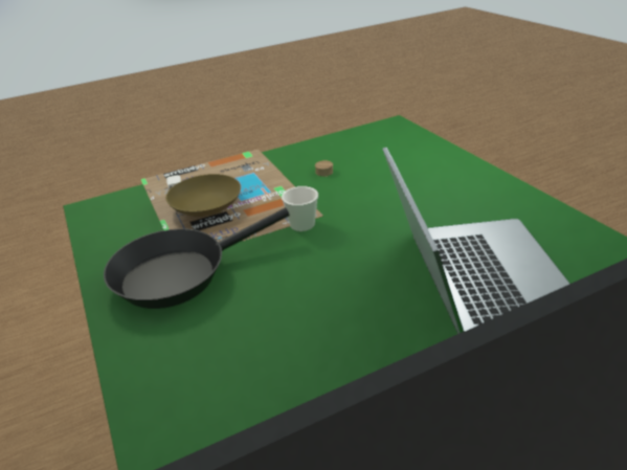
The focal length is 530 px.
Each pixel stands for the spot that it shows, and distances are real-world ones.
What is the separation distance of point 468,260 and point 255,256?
0.445 m

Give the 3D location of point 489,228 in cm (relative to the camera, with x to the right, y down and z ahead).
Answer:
(38.4, -1.4, 116.9)

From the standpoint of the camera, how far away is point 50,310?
237.5 cm

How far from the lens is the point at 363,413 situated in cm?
41.6

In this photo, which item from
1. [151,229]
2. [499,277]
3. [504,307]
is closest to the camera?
[504,307]

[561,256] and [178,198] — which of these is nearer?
[561,256]

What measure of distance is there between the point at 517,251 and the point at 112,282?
0.825m

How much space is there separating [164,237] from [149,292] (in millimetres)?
159

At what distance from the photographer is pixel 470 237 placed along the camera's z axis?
1.146m

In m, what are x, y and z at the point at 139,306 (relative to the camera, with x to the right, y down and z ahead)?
(-0.339, 0.139, 1.035)

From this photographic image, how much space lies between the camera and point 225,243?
1132 mm

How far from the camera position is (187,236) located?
118.3cm

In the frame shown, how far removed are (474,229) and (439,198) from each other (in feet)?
0.553

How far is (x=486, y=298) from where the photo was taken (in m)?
0.982

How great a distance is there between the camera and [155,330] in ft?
3.237

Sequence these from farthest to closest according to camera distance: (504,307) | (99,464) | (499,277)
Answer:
(99,464) → (499,277) → (504,307)

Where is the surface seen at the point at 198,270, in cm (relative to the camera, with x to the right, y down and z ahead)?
(-24.4, 7.5, 112.3)

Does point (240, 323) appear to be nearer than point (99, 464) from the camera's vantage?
Yes

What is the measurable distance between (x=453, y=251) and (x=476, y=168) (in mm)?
413

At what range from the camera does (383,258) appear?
112.6 centimetres

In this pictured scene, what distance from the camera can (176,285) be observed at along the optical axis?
1087 mm

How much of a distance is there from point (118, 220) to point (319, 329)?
0.650m
